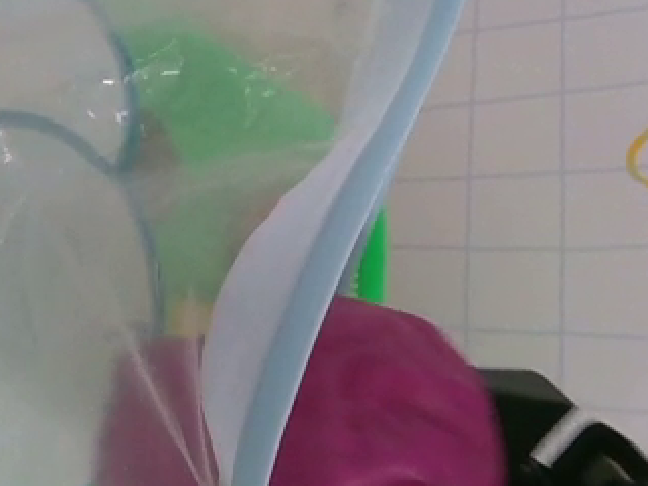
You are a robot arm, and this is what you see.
Depth estimate for point (499, 298), please. Use a full sentence. The picture puts point (499, 298) at a depth of 77.3 centimeters.
How far is point (468, 310) located from point (586, 39)? Use a full sentence. A string stretched from point (468, 310) to point (586, 39) would measure 27.0 centimeters.
how far away is point (630, 393) from the camera in this shot
Use a full sentence. The picture puts point (630, 393) at a depth of 72.0 centimeters.
